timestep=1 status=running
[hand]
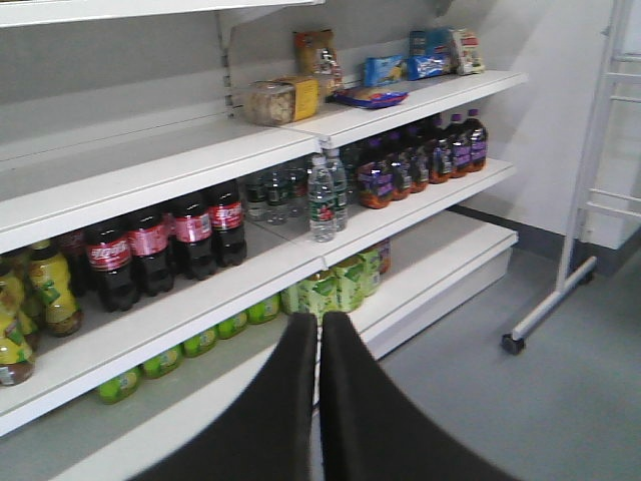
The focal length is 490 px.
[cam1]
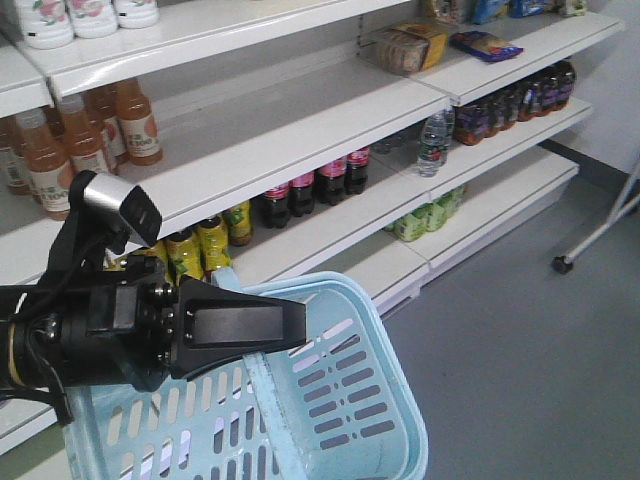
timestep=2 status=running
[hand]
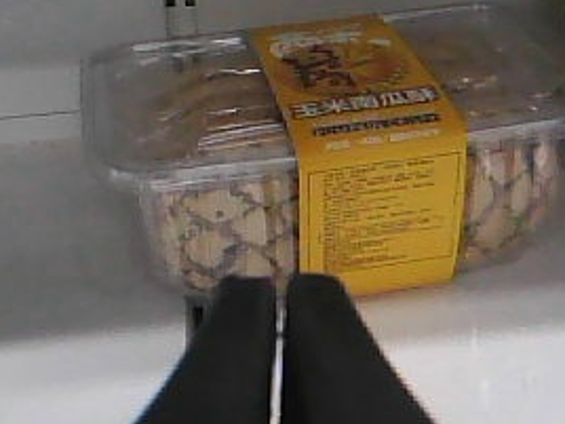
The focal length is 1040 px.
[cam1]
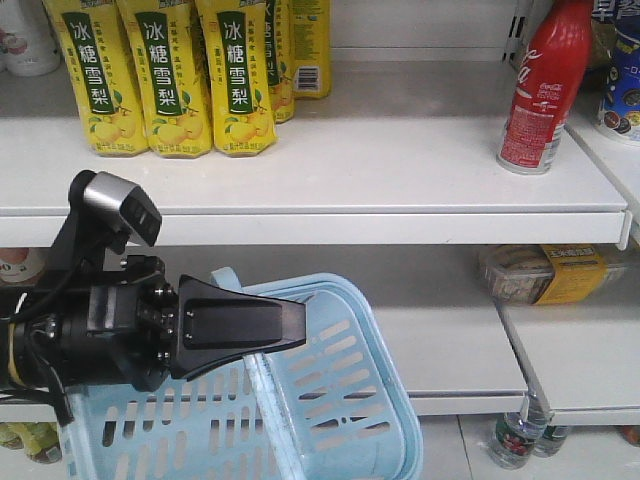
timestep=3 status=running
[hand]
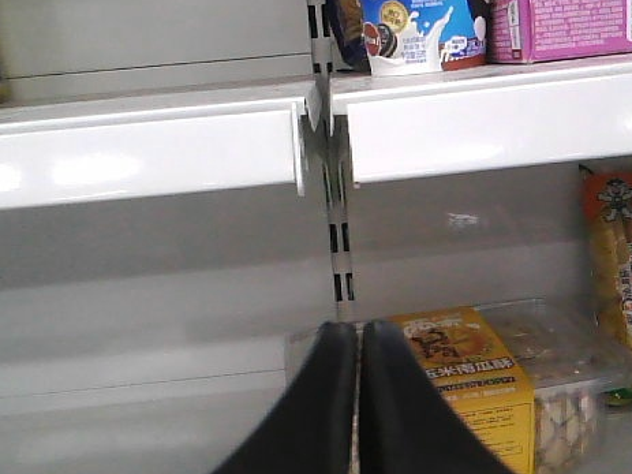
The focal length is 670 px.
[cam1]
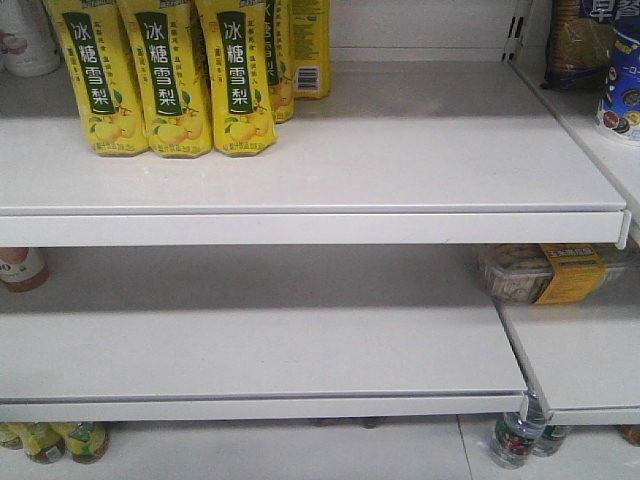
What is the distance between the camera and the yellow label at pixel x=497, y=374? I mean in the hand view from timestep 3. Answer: 457 millimeters
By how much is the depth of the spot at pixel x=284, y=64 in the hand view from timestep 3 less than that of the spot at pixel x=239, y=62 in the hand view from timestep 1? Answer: 701 millimeters
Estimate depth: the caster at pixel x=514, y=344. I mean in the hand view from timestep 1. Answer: 1462 millimeters
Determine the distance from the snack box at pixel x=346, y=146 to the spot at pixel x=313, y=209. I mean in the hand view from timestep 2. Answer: 32 millimeters
